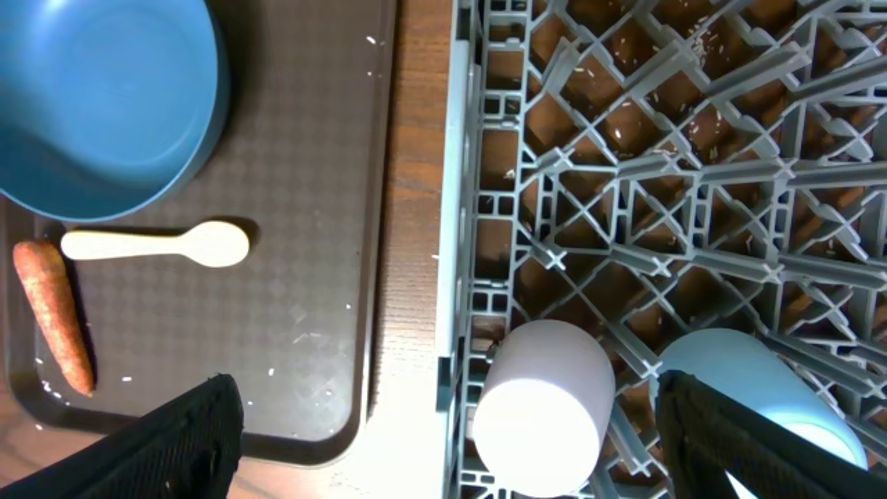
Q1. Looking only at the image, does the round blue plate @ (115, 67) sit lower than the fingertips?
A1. Nope.

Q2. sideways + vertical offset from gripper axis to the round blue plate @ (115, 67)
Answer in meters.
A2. Left: 0.248 meters and up: 0.055 meters.

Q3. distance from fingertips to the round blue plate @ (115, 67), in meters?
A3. 0.387 meters.

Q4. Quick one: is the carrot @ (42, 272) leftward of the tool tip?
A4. Yep.

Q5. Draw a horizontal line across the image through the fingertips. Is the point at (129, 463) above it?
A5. Nope.

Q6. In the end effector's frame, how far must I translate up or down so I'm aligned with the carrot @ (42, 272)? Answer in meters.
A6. Down: 0.086 meters.

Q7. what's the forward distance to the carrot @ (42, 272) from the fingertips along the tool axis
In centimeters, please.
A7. 22.4 centimeters.

